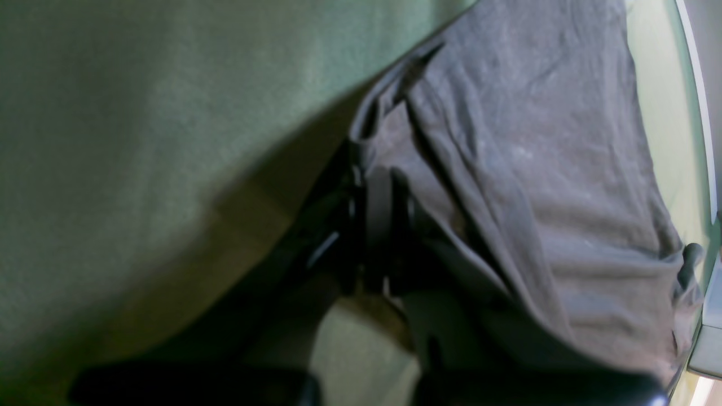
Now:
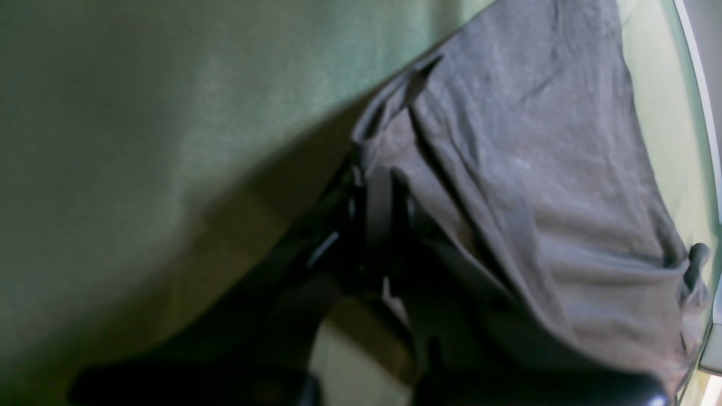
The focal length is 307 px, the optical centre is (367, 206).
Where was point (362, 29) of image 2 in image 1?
[361, 15]
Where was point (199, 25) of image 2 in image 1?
out of view
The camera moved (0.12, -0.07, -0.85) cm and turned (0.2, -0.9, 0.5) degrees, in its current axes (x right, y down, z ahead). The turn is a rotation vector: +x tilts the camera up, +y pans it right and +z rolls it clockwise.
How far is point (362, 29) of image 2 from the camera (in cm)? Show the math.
In image 1: (361, 15)
Lens distortion: small
With the camera's turn undone = (361, 15) rotated by (-0.2, 0.9, -0.5) degrees = (364, 17)
Parallax in y = 17 - 29 = -12 px
Pixels from centre = 17 - 206 = -189 px
Depth = (focal length * move down - pixels from centre * move ahead) / parallax = (307 * (-0.07) - (-189) * (-0.85)) / (-12) = (-21.49 - 160.65) / (-12) = -182.14 / (-12) = 15.2 cm
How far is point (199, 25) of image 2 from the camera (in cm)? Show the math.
In image 1: out of view, so can't triangulate
Depth ≈ 12.1 cm
